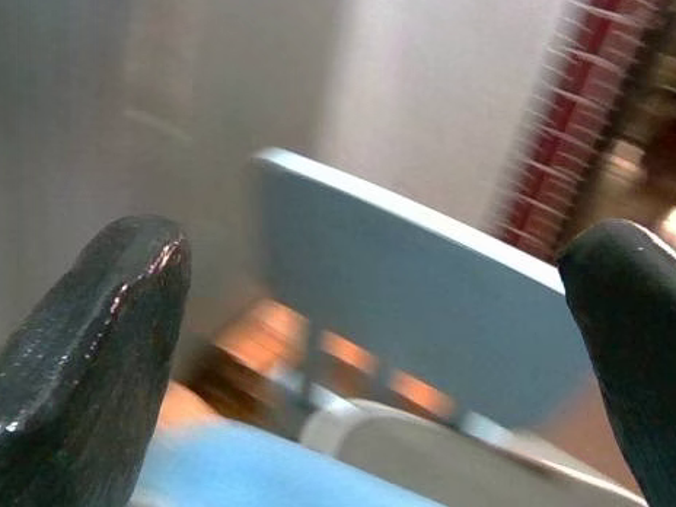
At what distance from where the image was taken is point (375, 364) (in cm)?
64.6

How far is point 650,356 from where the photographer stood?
0.081 meters

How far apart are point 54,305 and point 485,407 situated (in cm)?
58.3

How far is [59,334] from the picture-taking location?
0.064 m

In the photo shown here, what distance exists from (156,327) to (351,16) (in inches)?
33.32

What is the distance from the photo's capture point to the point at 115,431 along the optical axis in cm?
7.1

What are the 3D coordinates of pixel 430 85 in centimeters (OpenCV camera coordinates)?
(13.4, -24.4, 83.5)

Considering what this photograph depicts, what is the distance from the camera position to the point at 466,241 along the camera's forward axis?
1.735 ft

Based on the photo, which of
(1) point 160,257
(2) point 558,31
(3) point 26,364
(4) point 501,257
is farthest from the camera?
(2) point 558,31

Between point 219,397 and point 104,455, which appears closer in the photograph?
point 104,455

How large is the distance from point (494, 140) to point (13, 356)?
82.4 centimetres

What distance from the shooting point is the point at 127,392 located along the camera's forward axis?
7.4cm

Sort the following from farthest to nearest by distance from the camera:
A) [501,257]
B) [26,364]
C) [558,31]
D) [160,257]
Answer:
[558,31]
[501,257]
[160,257]
[26,364]

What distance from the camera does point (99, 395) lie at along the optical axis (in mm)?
66

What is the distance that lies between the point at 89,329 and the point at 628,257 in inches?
2.94

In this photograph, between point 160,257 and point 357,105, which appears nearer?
point 160,257

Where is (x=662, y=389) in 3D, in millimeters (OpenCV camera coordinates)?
(43, 18, 78)

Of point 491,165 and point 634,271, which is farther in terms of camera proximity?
point 491,165

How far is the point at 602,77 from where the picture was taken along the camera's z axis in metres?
0.735

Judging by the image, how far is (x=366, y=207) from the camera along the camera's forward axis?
548 mm

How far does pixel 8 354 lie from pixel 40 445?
1.1 centimetres

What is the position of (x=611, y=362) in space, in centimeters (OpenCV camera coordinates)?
(4.2, 1.7, 9.2)
